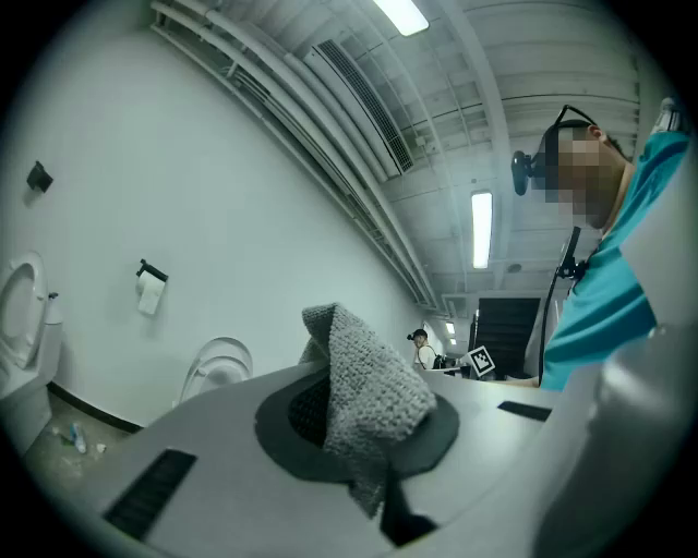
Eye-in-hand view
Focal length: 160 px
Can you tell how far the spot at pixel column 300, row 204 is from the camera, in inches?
Approximately 55.2 in.
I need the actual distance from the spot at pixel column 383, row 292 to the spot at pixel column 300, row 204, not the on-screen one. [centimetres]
Looks like 170.3 cm.
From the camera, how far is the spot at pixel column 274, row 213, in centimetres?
121.4 cm, roughly.
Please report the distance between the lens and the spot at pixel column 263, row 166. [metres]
1.111 m.
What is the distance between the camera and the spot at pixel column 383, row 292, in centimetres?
Estimated at 246.8 cm.
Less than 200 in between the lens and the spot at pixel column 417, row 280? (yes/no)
yes
